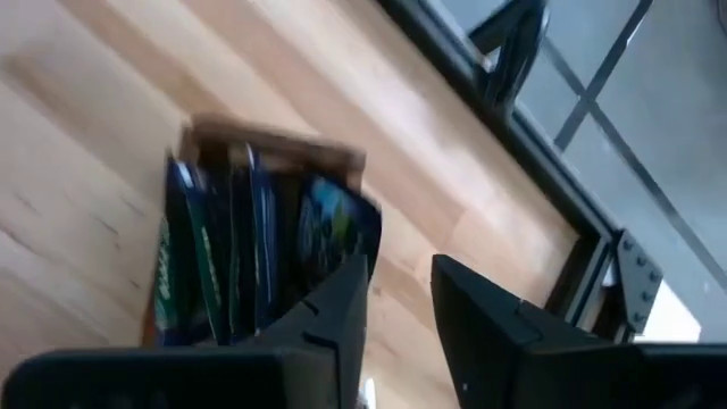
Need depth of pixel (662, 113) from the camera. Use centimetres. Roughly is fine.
approx. 177 centimetres
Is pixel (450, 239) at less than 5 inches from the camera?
nope
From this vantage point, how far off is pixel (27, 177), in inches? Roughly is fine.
approx. 6 inches
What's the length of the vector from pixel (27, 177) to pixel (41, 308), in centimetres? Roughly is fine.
approx. 6 centimetres
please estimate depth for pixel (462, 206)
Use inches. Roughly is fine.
approx. 10 inches
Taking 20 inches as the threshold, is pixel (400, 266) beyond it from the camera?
nope
